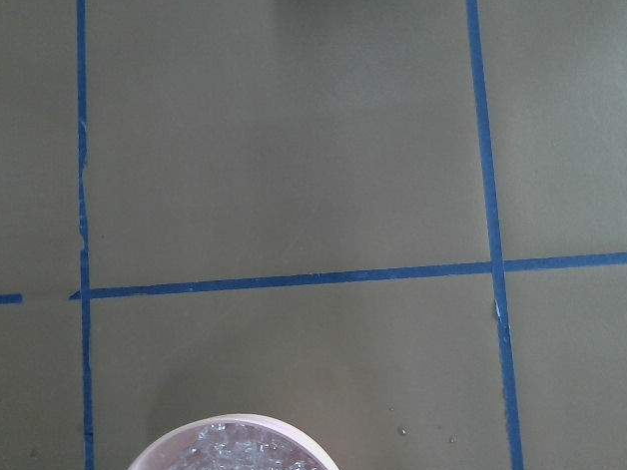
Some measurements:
Operator: How far is pixel (475, 364) from me, looking through this camera? Measure in millimetres. Answer in JSON.
Robot: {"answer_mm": 414}
Operator: Estimate, in the real 3D scene, the distance from pixel (304, 199) to pixel (475, 364). Measure in millimetres. Answer in JSON.
Robot: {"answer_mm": 220}
Operator: Distance from camera to pixel (304, 199): does it exceed 1000 mm? Answer in JSON.
Robot: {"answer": false}
Operator: From where the camera sits, does pixel (561, 106) lie nearer than pixel (9, 301)? Answer in JSON.
Robot: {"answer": true}
Operator: What's the range from the camera to pixel (289, 387)? Measure in millimetres. Answer in JSON.
Robot: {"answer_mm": 438}
